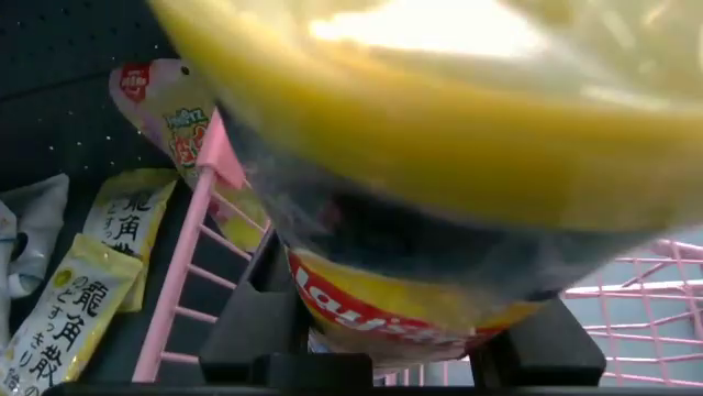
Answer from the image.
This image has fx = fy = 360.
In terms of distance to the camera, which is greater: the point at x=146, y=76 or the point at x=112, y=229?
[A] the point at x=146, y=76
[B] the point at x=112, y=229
[B] the point at x=112, y=229

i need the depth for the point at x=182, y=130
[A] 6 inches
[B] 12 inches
[B] 12 inches

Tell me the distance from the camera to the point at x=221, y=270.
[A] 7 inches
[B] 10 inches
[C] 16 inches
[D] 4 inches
[C] 16 inches

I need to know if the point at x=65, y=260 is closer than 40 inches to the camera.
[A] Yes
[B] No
[A] Yes

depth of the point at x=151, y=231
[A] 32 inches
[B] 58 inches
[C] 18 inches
[C] 18 inches

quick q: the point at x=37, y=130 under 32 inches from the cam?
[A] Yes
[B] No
[A] Yes

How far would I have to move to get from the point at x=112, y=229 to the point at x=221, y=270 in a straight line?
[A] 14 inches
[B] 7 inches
[B] 7 inches

